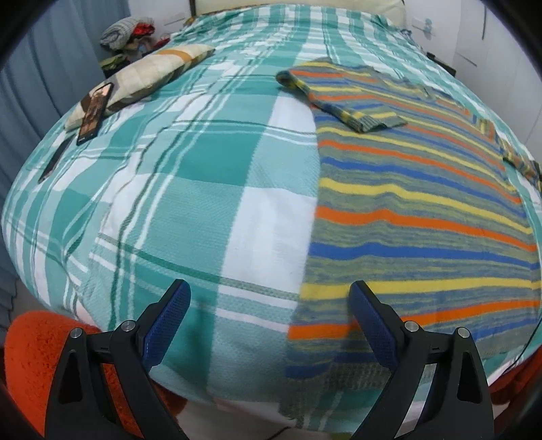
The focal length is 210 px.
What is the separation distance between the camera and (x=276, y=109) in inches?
9.35

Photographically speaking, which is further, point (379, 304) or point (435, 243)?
point (435, 243)

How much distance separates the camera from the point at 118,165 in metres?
0.21

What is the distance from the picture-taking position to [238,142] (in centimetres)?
20.2

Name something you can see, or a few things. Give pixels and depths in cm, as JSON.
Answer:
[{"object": "teal plaid bedspread", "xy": [203, 190], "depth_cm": 17.0}]

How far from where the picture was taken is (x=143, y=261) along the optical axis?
0.14m

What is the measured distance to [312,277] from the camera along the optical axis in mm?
132

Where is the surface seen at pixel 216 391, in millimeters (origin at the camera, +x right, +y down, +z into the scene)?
(-35, 112, 104)

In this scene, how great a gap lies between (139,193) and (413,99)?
1.488 feet

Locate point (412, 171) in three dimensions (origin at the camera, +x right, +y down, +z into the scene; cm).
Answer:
(14.4, -5.3, 16.9)

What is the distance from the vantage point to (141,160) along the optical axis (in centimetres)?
19.8

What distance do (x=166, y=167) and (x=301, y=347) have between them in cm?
19.8

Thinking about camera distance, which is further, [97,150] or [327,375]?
[97,150]

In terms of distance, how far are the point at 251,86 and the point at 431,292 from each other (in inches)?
13.87

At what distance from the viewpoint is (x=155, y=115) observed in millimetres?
262

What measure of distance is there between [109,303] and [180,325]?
0.229 feet

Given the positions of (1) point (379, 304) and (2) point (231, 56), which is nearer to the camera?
(1) point (379, 304)

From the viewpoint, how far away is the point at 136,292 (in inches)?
5.09
